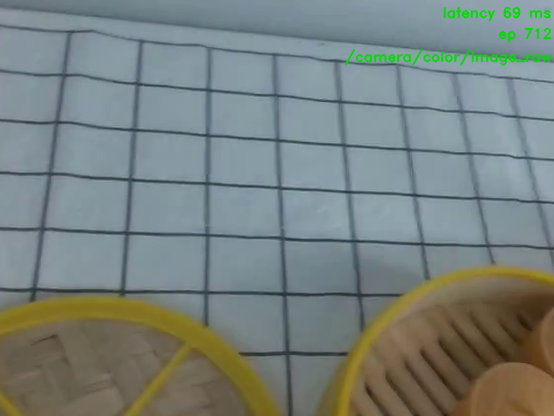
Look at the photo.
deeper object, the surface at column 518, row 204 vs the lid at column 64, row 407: the surface at column 518, row 204
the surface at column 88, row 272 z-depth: 0.469m
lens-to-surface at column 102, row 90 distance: 0.537m
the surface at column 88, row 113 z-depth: 0.526m
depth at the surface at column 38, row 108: 0.521m
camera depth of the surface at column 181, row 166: 0.519m
